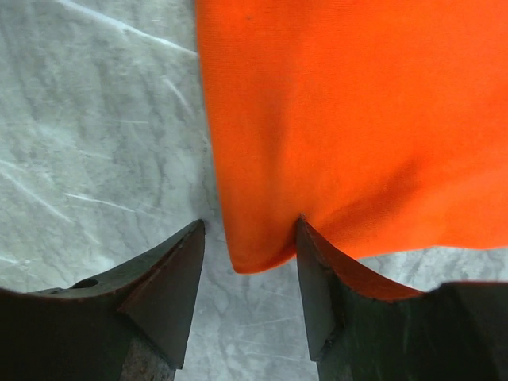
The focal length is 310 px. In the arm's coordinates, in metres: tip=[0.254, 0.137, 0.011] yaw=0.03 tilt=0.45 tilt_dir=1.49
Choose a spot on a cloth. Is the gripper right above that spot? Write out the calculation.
Cloth: at (359, 113)
Going straight down, the gripper lands at: (248, 227)
Error right in the image ≈ 0.046 m
Error up in the image ≈ 0.054 m
Image right, in the arm's axes = (cos(yaw), sin(yaw)) = (cos(0.03), sin(0.03)) = (1.000, 0.030)
Image up, in the arm's axes = (-sin(yaw), cos(yaw)) = (-0.030, 1.000)
Move = error right × image right + error up × image up = 0.046 × (1.000, 0.030) + 0.054 × (-0.030, 1.000) = (0.044, 0.055) m
New position = tip + move = (0.254, 0.137) + (0.044, 0.055) = (0.298, 0.192) m
Distance to move = √(0.044² + 0.055²) = 0.070 m
Lined up (within 0.02 m)? 0.070 ≥ 0.02, so no
